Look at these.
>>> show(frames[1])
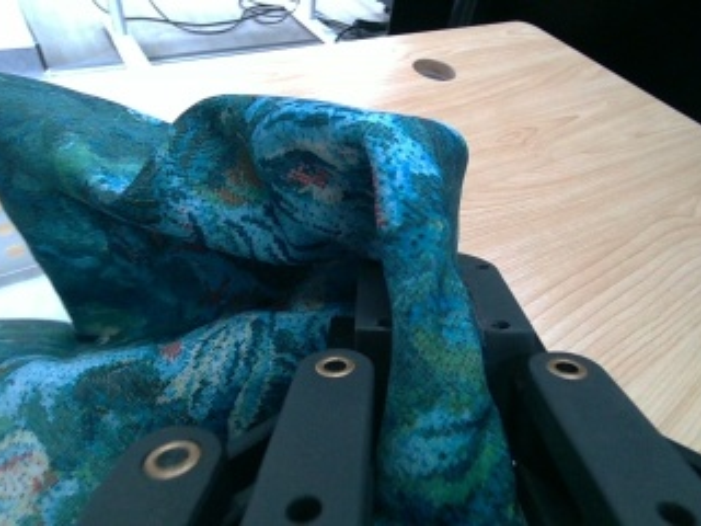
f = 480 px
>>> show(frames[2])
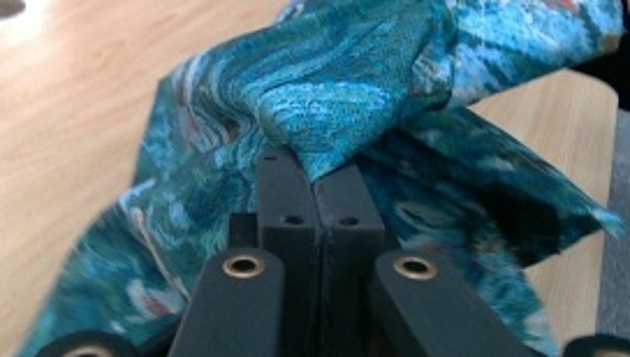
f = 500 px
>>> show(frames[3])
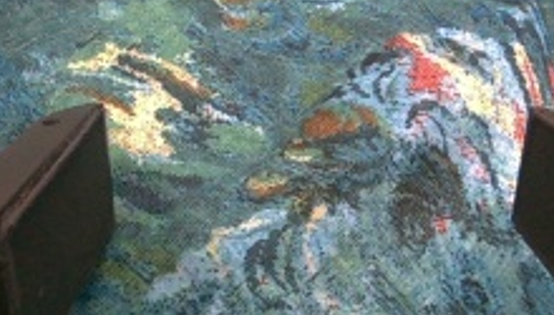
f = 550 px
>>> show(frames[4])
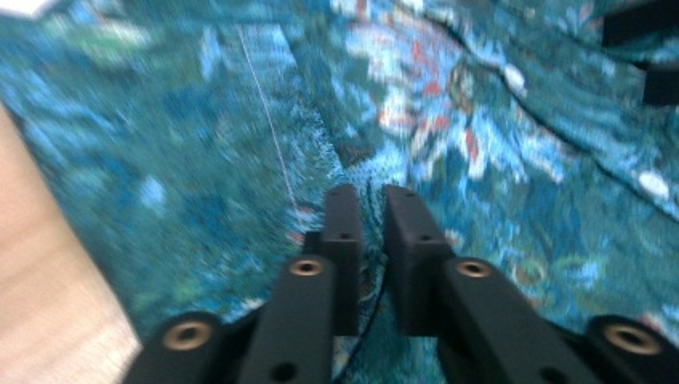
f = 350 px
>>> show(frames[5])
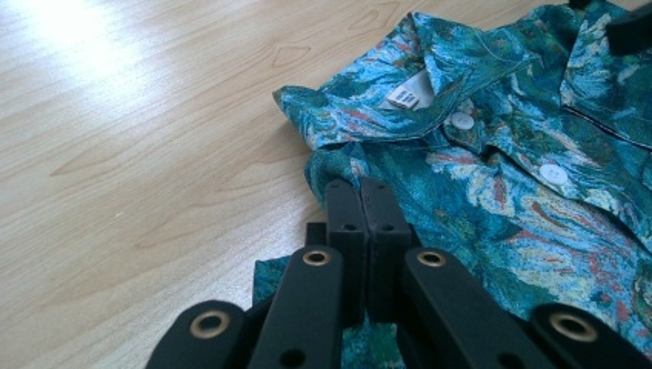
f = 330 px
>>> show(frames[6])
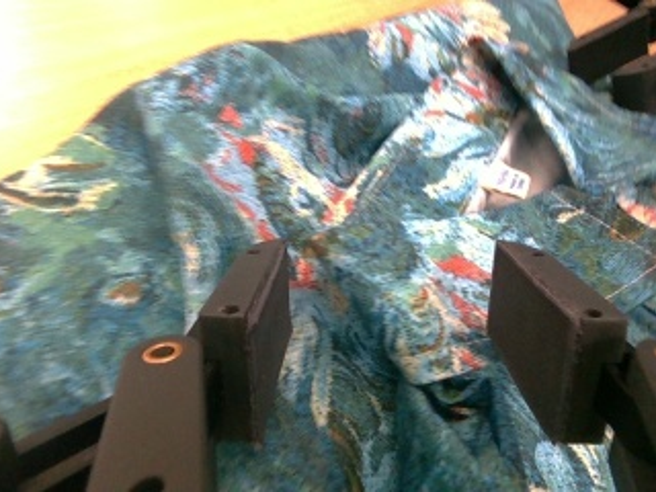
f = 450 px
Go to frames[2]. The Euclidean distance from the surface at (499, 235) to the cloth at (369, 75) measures 2.7 in.
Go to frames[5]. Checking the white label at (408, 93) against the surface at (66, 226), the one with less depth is the surface at (66, 226).
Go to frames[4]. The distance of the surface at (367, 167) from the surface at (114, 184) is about 2.7 in.
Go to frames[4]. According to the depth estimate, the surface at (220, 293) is 3.2 in from the camera.
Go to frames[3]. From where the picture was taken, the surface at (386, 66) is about 5.2 in away.
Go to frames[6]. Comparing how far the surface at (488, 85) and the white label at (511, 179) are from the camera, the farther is the surface at (488, 85).
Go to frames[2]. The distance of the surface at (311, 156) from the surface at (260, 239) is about 1.2 in.
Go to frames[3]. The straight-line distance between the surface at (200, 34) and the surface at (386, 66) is 1.8 in.
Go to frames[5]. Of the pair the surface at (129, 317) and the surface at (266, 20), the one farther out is the surface at (266, 20).
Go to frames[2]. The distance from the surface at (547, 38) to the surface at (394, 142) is 2.0 in.
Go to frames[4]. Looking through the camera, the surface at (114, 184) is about 3.5 in away.
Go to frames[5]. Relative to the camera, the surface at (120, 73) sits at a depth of 7.4 in.
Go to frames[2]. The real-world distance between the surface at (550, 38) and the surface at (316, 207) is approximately 3.6 in.
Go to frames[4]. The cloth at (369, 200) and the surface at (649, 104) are 7.0 in apart.
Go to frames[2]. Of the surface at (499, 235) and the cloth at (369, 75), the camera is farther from the surface at (499, 235).
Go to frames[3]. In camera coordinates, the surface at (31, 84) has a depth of 4.5 in.
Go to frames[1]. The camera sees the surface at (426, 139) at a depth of 3.5 in.
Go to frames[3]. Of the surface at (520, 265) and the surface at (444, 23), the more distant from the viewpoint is the surface at (444, 23).
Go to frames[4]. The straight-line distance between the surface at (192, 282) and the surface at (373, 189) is 2.1 in.
